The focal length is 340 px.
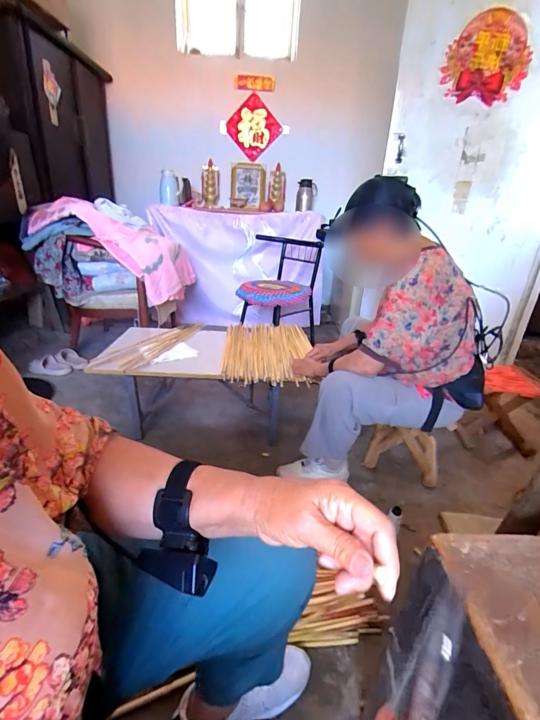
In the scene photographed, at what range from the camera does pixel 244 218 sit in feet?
8.05

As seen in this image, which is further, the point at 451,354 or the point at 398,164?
the point at 398,164

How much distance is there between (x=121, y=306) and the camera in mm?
1822

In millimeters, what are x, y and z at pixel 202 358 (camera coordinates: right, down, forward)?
(-256, -7, 1295)

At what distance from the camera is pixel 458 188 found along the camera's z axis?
1.52 metres

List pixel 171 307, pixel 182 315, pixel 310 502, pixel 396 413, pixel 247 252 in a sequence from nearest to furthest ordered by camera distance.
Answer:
pixel 310 502, pixel 396 413, pixel 171 307, pixel 247 252, pixel 182 315

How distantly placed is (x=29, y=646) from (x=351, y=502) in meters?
0.21

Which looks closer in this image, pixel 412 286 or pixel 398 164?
pixel 412 286

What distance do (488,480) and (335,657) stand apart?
0.88 m

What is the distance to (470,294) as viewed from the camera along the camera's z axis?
91.7 centimetres

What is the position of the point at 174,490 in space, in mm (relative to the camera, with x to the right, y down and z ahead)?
(-88, 120, 316)

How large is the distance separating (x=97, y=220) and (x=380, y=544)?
1.94 meters

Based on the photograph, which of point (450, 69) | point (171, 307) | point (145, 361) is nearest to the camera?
point (145, 361)

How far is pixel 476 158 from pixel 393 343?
1156 millimetres

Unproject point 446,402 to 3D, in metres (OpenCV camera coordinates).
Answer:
(0.512, 0.122, 0.994)

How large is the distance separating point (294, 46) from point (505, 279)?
1.97m

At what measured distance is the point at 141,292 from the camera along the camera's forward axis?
1.79 meters

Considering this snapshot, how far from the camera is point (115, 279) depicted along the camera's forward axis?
1.78 meters

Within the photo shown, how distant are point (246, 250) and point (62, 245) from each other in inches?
45.16

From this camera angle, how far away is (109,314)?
1897 mm

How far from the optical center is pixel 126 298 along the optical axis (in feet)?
5.96

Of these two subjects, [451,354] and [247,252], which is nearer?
[451,354]

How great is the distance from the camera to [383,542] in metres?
0.24
